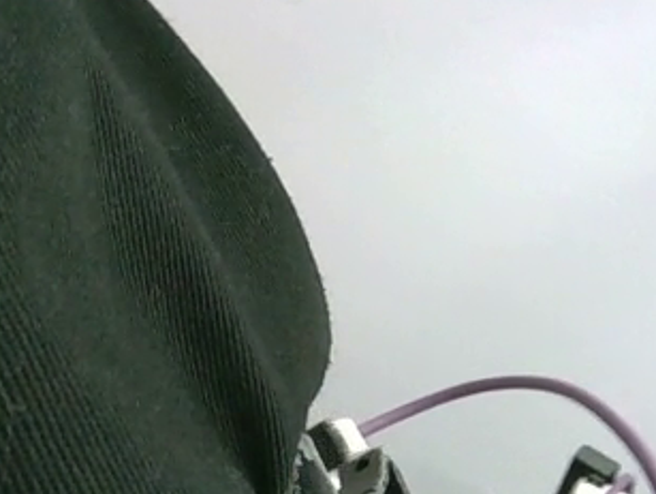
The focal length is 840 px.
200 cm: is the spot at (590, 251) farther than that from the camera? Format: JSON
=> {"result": false}
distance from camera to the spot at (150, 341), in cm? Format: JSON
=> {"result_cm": 9.3}
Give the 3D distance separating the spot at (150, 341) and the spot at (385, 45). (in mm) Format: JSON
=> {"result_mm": 657}
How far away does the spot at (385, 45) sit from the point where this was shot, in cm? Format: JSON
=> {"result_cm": 72.2}
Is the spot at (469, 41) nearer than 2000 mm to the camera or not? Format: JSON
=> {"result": true}
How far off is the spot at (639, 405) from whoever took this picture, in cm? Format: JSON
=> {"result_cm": 77.2}
